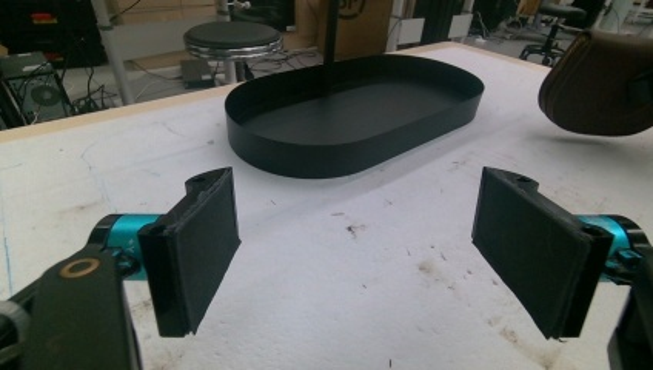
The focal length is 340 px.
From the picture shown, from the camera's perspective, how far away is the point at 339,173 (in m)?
0.26

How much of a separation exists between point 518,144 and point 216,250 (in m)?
0.32

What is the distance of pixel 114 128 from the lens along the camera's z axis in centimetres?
30.5

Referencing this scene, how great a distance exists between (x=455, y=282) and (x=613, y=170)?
0.22 metres

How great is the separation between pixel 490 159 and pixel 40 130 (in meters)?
0.40

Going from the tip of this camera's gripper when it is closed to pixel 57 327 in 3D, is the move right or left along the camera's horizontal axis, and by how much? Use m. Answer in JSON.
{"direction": "left", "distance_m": 0.050}

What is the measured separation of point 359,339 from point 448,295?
5.7cm

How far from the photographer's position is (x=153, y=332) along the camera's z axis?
6.12 inches

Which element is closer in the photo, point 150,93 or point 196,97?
point 196,97

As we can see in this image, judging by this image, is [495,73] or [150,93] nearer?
[495,73]

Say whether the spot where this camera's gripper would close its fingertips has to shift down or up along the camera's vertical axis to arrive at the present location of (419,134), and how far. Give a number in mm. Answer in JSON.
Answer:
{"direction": "up", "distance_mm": 53}

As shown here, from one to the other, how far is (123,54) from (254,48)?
84.9cm

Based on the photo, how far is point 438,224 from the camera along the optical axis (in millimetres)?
225

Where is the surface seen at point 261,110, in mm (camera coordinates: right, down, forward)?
(-68, -78, 346)

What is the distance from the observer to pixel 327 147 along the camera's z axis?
9.55 inches

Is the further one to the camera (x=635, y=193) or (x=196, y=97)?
(x=196, y=97)

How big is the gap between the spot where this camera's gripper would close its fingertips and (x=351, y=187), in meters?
0.14

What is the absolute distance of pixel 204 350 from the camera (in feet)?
0.49

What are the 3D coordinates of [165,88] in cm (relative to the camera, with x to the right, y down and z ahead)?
(-95.3, -57.0, 196.6)

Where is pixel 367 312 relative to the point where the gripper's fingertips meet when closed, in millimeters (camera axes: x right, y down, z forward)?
(11, 57, 56)

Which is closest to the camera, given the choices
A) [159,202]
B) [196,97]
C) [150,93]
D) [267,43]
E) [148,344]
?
[148,344]

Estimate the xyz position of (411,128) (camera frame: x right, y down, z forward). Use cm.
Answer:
(7.3, -4.8, 28.6)

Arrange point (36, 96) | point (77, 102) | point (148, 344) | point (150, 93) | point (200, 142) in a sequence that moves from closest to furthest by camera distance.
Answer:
point (148, 344), point (200, 142), point (36, 96), point (77, 102), point (150, 93)

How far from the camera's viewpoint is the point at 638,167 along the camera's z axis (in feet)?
0.99

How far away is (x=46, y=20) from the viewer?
6.511ft

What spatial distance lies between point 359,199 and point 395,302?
0.278ft

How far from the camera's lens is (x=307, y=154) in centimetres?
24.4
